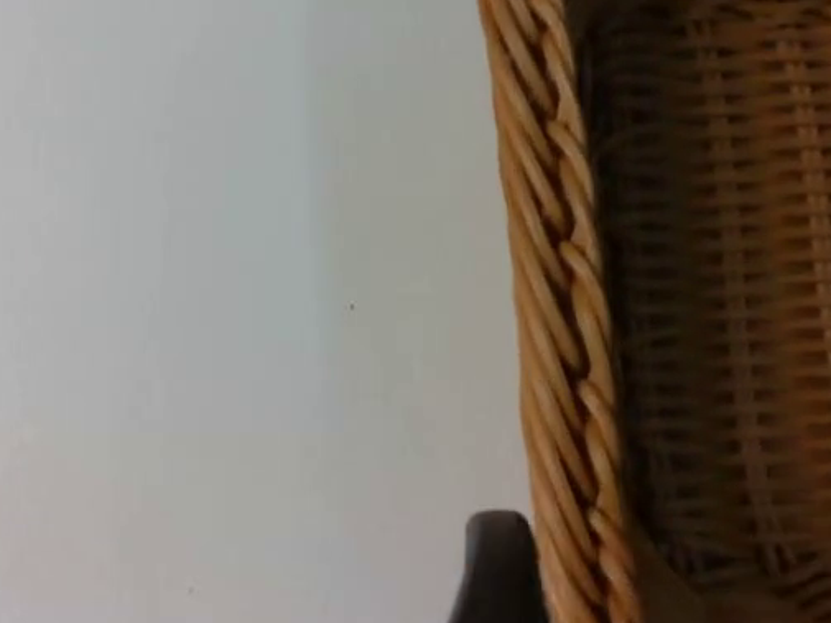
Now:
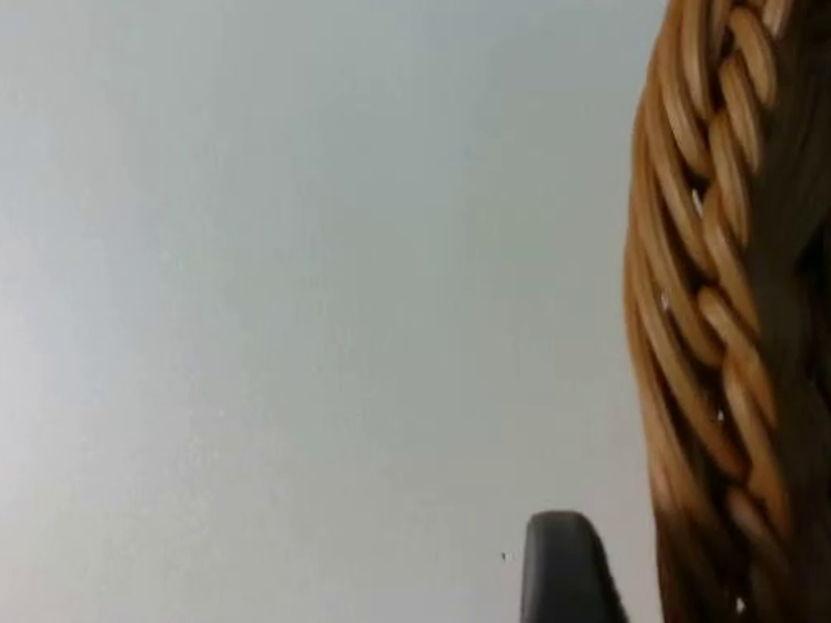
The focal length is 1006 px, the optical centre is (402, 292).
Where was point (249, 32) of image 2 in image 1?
out of view
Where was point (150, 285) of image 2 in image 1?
[50, 96]
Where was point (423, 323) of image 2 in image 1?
[285, 141]
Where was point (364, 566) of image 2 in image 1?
[230, 328]
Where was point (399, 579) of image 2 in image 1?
[259, 338]
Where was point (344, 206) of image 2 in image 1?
[223, 49]
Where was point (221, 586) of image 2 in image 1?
[102, 344]
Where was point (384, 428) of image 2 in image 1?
[250, 220]
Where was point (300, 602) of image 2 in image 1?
[173, 358]
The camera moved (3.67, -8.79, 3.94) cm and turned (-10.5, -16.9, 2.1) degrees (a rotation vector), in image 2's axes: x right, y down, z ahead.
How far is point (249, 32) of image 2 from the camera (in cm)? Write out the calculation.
In image 1: out of view, so can't triangulate
Depth by eye: about 20.3 cm
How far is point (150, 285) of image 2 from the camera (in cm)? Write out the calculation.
In image 1: (50, 96)
Lens distortion: small
Without the rotation = (50, 96) rotated by (10.5, 16.9, -2.1) degrees = (341, -80)
Shift in y = -80 - 285 = -365 px
Pixels from centre = -80 - 292 = -372 px
Depth = (focal length * move down - pixels from centre * move ahead) / shift = (1006 * (-8.79) - (-372) * 3.94) / (-365) = (-8842.74 - (-1465.68)) / (-365) = -7377.06 / (-365) = 20.2 cm
